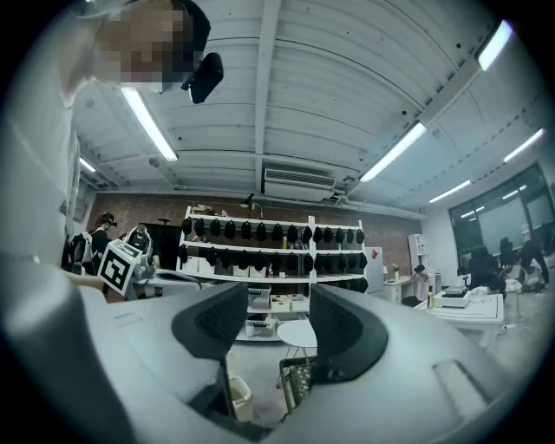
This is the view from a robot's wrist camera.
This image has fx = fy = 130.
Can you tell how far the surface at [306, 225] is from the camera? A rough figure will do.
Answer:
The surface at [306, 225] sits about 2.0 meters away.
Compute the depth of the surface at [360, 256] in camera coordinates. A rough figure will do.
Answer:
It's roughly 1.9 meters from the lens.
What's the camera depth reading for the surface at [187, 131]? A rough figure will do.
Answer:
I'd say 1.4 meters.
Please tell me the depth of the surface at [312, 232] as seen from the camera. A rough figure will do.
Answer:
I'd say 1.9 meters.
